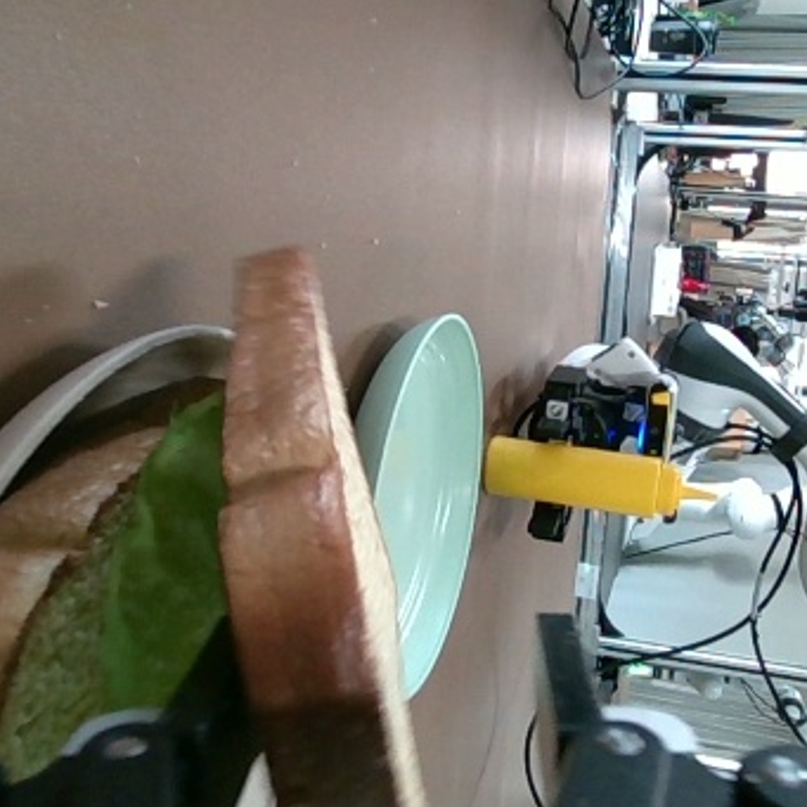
As viewed from the wrist camera, by how much is the bread slice at (311, 583) above or below the gripper's line in cm? Round it. Reply in plain English.
Estimate: 3 cm up.
Is the bread slice at (311, 583) left or right of the gripper, and by how much in cm? Round it. Reply in plain English.
1 cm left, roughly.
